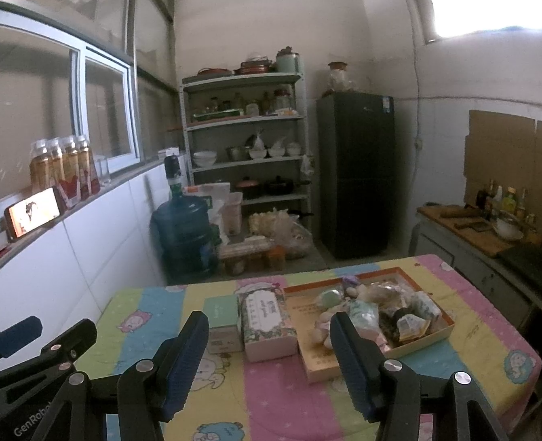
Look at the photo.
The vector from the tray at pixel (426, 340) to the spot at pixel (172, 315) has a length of 52 centimetres.
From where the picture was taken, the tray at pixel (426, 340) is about 33 centimetres away.
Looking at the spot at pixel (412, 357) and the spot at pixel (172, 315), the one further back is the spot at pixel (172, 315).
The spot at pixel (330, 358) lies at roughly 36 centimetres from the camera.
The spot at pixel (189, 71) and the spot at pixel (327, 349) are 243 centimetres apart.
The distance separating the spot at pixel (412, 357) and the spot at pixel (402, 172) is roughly 210 centimetres.
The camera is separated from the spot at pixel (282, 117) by 191 centimetres.
